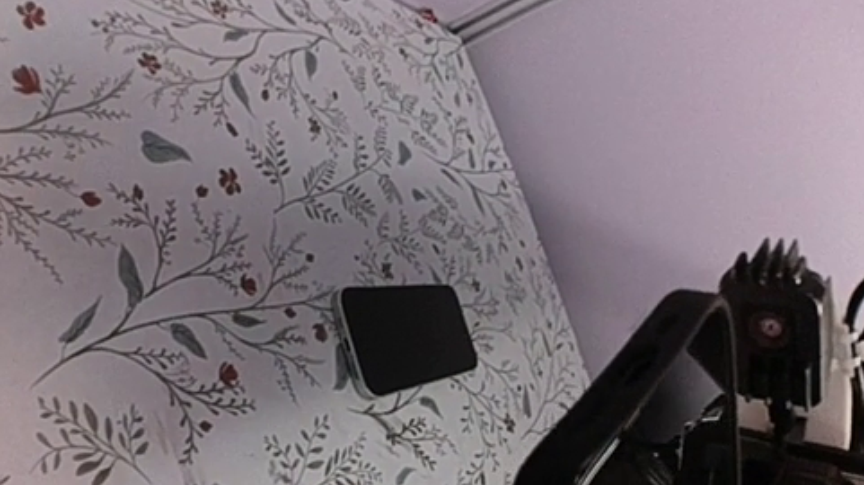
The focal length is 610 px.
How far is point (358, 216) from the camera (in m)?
0.42
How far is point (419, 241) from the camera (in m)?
0.48
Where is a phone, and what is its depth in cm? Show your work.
Location: (405, 335)
Opposite edges: (391, 286), (419, 384)
Span in the image = √((419 - 391)² + (384 - 286)²) = 102 px
Real span ≈ 6.9 cm
Distance from the camera = focal length × real span / span in the image = 610 × 6.9 / 102 = 41.3 cm
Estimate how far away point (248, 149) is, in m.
0.34
